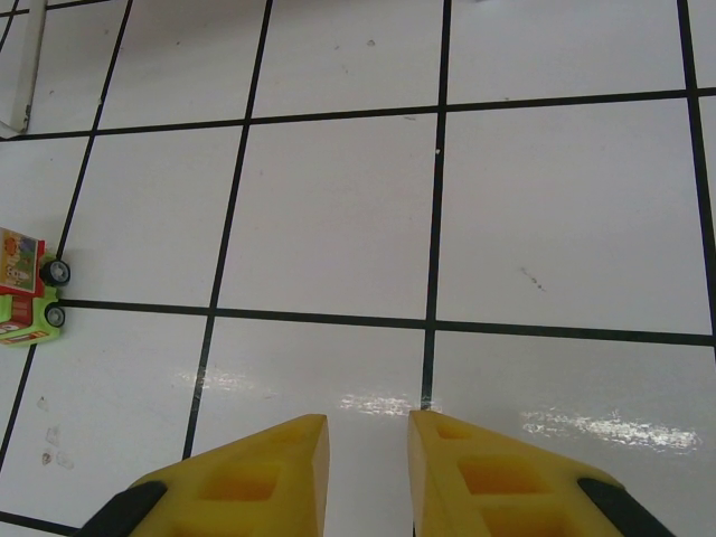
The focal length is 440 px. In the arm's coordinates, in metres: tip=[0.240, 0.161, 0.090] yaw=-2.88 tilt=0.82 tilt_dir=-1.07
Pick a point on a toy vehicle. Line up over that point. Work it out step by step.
Toy vehicle: pixel (34, 274)
Spot straight below the gripper: (420, 429)
Offset right in the image ≈ -0.180 m
Offset up in the image ≈ 0.072 m
Image right, in the arm's axes = (cos(yaw), sin(yaw)) = (cos(-2.88), sin(-2.88)) = (-0.966, -0.259)
Image up, in the arm's axes = (-sin(yaw), cos(yaw)) = (0.259, -0.966)
Move = offset right · image right + offset up · image up = -0.180 · (-0.966, -0.259) + 0.072 · (0.259, -0.966) = (0.193, -0.023) m
Target = tip + move = (0.240, 0.161) + (0.193, -0.023) = (0.433, 0.138) m
Distance to move = √(0.193² + (-0.023)²) = 0.194 m
Already lined up (within 0.02 m)? 0.194 ≥ 0.02, so no
